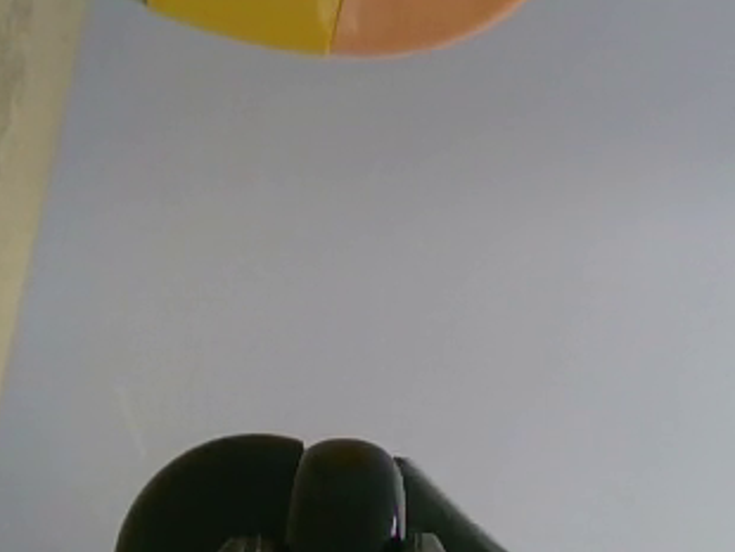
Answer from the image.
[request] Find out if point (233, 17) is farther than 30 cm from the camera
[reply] yes
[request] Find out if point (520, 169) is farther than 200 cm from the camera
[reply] no
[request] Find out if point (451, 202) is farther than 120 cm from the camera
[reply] no
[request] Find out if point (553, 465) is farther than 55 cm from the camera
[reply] yes
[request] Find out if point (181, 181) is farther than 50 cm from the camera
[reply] yes
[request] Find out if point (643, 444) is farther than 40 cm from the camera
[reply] yes
